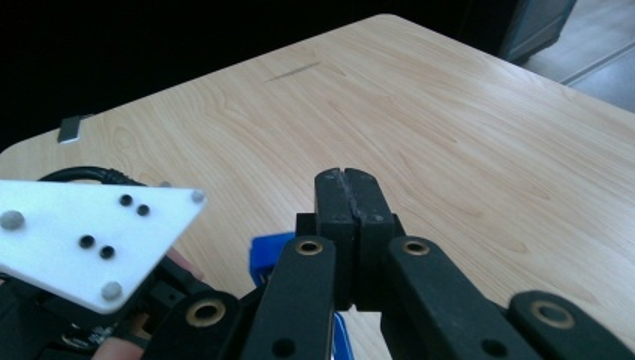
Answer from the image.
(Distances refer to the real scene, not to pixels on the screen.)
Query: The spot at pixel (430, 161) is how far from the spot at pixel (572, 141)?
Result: 15.2 cm
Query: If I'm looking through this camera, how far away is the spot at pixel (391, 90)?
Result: 40.8 cm
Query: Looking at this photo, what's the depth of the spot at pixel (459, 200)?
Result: 28.7 cm
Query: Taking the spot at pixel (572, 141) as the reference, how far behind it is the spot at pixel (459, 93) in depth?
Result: 6.6 cm
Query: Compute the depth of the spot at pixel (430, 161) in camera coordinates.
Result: 32.2 cm
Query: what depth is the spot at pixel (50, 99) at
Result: 59.0 cm
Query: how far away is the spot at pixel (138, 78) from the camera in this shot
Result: 66.1 cm
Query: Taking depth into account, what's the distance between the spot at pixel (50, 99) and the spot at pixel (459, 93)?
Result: 69.0 cm
